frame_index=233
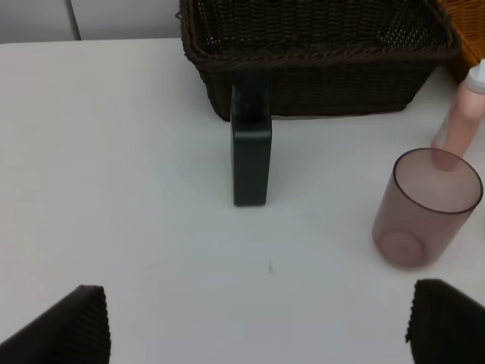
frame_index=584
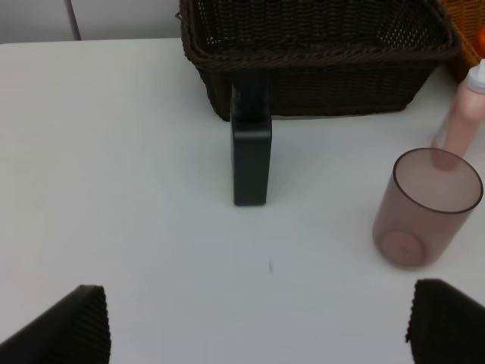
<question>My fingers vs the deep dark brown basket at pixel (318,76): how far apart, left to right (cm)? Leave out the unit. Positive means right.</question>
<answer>7.4</answer>
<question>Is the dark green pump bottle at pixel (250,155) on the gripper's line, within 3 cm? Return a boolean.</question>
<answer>false</answer>
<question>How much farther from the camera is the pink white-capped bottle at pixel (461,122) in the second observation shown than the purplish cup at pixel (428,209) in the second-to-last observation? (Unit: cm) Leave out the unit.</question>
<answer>10.0</answer>
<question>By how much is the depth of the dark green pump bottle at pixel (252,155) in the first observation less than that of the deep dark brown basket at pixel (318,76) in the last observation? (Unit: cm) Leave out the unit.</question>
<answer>8.3</answer>
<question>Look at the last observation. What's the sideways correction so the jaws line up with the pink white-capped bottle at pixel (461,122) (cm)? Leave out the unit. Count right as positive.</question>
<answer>20.8</answer>
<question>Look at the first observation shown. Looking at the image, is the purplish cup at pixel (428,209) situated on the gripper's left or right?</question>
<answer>right</answer>
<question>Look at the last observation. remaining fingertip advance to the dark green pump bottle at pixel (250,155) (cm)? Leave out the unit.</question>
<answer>27.8</answer>
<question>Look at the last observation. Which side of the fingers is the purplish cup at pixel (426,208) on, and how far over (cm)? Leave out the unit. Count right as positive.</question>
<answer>13.4</answer>
